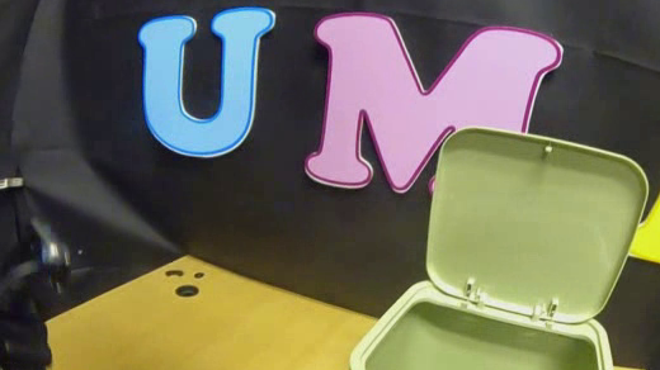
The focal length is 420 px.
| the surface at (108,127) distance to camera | 33.7 inches |
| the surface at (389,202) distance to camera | 24.6 inches |
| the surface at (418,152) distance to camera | 22.6 inches |
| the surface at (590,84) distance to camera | 17.1 inches |
